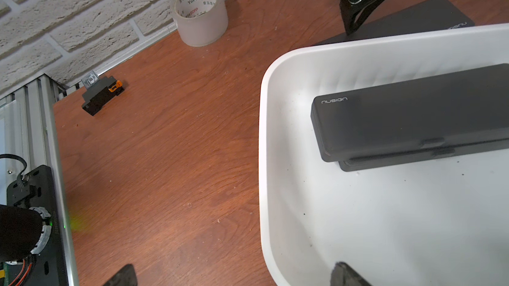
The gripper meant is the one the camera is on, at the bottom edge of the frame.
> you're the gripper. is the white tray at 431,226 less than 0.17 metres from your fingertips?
No.
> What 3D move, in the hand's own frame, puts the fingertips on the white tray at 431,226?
Right: 0.200 metres, then down: 0.064 metres, then forward: 0.099 metres.
